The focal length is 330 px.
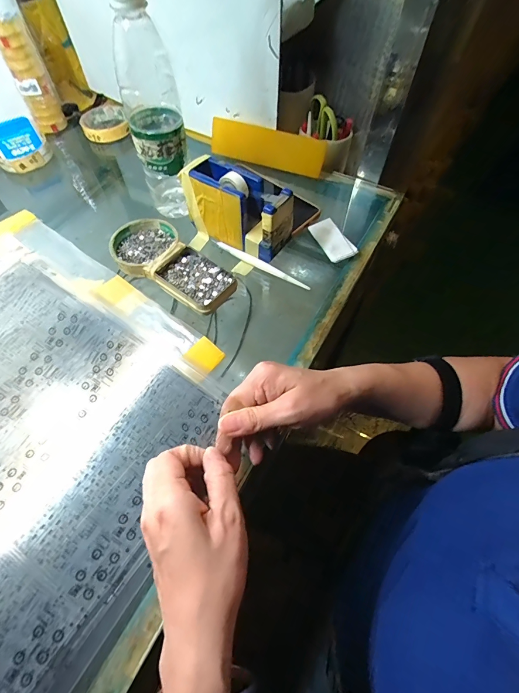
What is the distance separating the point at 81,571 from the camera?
0.249 m

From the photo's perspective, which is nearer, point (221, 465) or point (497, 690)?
point (497, 690)

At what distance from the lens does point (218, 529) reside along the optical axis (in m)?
0.210

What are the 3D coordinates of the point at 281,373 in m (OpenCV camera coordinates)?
(0.018, 0.022, 0.267)

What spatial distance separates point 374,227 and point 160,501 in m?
0.423

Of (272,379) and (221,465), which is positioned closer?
(221,465)

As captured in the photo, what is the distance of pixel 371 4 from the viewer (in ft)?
1.425

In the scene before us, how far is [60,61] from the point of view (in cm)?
61.7

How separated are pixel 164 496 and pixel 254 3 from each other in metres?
0.539

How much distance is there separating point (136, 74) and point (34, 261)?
0.244 metres

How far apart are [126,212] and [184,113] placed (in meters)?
0.367

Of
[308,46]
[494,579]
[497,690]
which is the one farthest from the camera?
[308,46]

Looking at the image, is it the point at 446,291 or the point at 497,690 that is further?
the point at 446,291

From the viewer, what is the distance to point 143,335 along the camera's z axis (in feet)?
1.139

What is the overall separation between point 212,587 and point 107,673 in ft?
0.402

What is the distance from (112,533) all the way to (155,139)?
0.397 m

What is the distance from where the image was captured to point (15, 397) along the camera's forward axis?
0.301 m

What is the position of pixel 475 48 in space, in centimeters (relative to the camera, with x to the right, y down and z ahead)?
(34.3, -47.1, 52.2)

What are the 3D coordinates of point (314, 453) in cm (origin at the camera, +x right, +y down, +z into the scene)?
(8.0, 15.6, 48.1)

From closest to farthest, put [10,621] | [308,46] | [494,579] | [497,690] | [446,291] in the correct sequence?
[497,690] → [494,579] → [10,621] → [308,46] → [446,291]

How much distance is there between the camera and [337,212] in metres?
0.563

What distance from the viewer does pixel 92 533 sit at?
26.0 cm

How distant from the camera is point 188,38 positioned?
18.70 inches
